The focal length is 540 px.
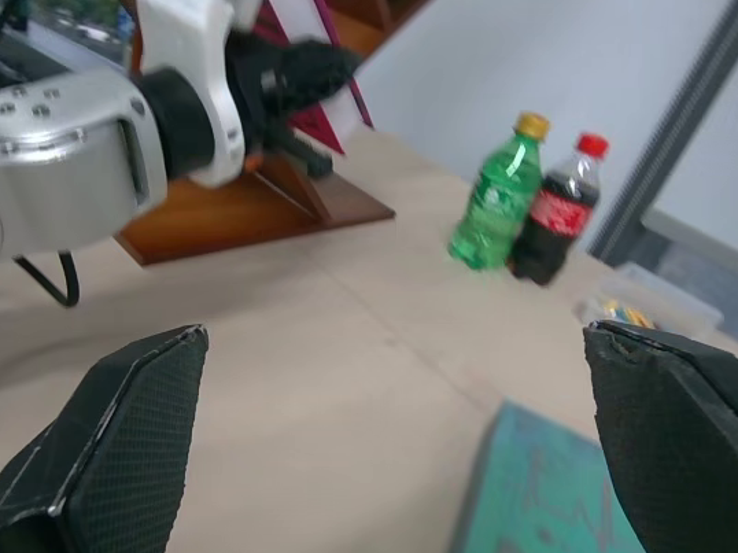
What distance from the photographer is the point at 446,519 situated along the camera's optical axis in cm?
29.3

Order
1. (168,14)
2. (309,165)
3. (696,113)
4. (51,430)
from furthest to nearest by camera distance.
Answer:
(696,113) > (309,165) > (168,14) > (51,430)

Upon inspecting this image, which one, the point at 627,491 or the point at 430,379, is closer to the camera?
the point at 627,491

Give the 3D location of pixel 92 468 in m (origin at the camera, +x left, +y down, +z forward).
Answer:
(0.031, 0.022, 0.059)

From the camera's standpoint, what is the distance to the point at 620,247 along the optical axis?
0.831m

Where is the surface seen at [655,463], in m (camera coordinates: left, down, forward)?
(-0.041, 0.027, 0.078)

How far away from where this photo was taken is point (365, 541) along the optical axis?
266 millimetres

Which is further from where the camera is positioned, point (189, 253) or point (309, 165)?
point (189, 253)

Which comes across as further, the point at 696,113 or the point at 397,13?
the point at 696,113

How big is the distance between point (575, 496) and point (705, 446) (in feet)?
0.840

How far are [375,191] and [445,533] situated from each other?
18.15 inches

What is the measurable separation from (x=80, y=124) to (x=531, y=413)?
0.293m

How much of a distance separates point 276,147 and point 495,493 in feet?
0.717

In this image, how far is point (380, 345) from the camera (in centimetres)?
41.0

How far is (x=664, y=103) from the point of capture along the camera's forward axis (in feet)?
2.606

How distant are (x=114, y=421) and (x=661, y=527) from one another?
76mm

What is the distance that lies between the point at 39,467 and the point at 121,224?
0.644 ft

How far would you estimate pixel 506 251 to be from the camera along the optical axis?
561mm

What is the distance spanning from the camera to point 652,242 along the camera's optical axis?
0.840m

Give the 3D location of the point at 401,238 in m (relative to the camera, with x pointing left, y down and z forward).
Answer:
(-0.034, -0.042, 0.585)

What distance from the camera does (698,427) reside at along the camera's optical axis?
0.227ft

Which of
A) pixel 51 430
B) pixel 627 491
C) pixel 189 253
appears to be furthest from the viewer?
pixel 189 253

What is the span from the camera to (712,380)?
0.073 meters
